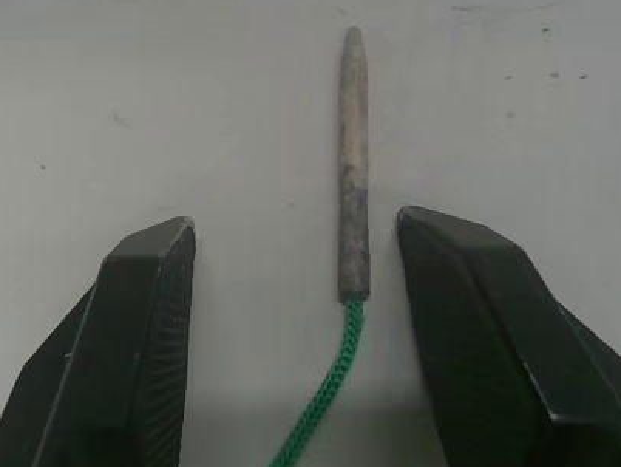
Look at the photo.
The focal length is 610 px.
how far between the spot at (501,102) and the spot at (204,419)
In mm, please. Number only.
75

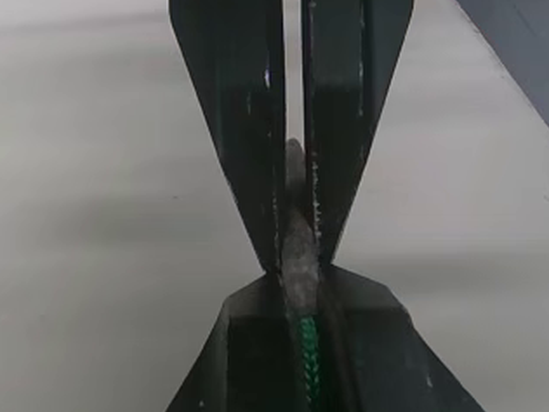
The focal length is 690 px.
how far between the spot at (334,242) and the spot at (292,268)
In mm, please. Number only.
11

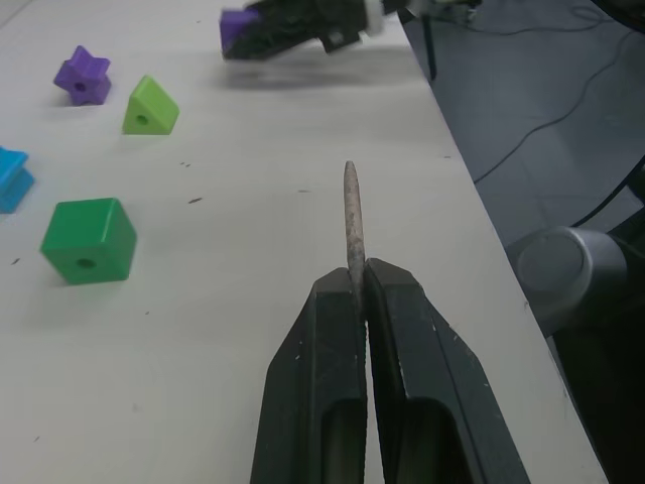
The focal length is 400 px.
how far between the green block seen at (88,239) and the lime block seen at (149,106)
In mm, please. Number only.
122

